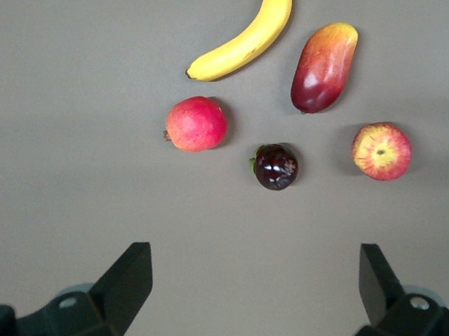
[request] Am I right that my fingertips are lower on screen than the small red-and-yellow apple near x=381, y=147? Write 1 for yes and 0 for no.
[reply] 1
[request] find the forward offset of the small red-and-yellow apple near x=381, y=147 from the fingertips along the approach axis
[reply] Approximately 0.255 m
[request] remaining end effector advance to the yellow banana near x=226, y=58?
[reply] Approximately 0.313 m
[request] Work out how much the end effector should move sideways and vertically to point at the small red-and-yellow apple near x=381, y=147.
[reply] Right 0.132 m; up 0.018 m
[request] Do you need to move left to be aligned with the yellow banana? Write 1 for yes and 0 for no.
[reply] 1
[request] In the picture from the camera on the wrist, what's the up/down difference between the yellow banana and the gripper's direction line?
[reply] Up 0.127 m
